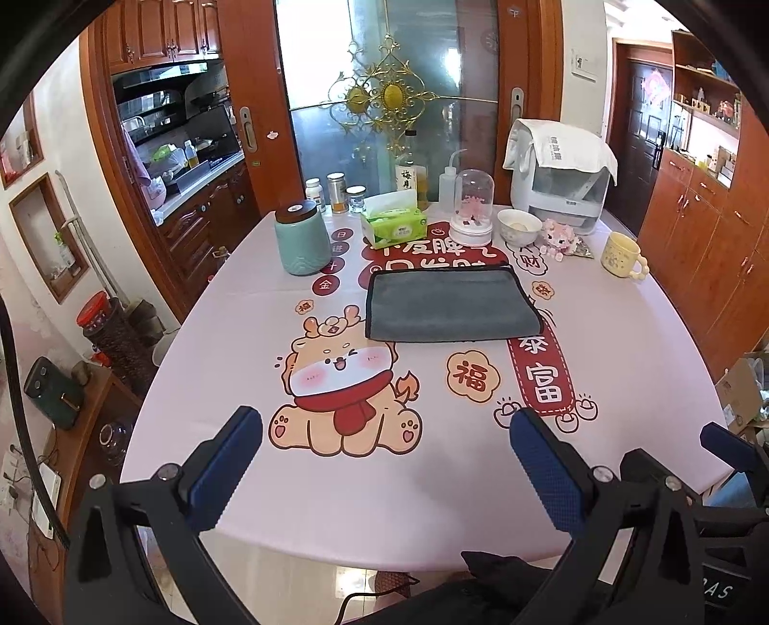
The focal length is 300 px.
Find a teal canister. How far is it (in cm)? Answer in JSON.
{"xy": [302, 237], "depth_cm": 54.9}
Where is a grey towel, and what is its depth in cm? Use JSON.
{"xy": [450, 302], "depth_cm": 51.0}
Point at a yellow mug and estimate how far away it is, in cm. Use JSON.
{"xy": [623, 256], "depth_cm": 51.4}
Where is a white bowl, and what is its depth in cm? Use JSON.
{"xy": [518, 227], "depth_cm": 62.8}
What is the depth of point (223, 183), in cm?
160.0
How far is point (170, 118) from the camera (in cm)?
145.0
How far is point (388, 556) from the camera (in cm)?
25.9
